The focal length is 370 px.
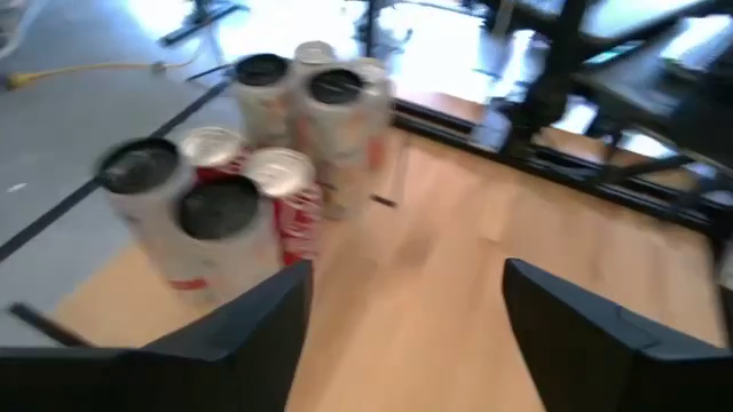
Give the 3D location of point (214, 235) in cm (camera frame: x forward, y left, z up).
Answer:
(24.2, 10.2, -1.7)

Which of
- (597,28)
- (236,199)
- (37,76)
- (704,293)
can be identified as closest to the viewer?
(236,199)

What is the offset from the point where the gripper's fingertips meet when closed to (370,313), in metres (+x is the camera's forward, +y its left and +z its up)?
(0.398, 0.009, -0.122)

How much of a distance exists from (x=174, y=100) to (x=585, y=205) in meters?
2.221

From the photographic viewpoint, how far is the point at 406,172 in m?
0.688

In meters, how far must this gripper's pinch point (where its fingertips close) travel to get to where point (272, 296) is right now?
0.044

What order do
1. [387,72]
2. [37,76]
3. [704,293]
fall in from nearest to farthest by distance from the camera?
[387,72], [704,293], [37,76]

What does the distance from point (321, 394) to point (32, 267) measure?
62.13 inches

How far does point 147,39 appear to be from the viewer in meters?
2.554

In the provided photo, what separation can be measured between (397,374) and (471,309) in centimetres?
14.0

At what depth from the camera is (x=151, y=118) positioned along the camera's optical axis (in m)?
2.027

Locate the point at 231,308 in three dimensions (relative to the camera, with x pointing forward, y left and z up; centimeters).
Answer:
(7.3, 2.7, -2.0)

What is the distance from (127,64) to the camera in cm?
234.2

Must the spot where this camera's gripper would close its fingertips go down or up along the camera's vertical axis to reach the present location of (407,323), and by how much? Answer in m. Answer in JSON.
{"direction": "down", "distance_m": 0.134}

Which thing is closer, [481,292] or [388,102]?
[388,102]

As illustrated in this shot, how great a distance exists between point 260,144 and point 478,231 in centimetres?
39.0

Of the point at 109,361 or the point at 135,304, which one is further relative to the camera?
the point at 135,304

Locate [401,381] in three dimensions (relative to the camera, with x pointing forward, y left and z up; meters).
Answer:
(0.453, -0.039, -0.211)

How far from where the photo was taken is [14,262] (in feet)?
4.650

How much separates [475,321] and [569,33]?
0.424 meters

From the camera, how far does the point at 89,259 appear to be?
1.456 m

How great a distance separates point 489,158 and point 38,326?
0.688m

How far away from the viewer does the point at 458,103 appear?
0.821 m

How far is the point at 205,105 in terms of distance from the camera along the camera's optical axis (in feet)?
6.978

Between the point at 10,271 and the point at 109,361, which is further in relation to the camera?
the point at 10,271

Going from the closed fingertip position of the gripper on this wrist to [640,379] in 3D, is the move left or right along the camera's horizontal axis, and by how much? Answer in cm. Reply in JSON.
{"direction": "right", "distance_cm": 3.2}

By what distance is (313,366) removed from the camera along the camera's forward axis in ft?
1.500
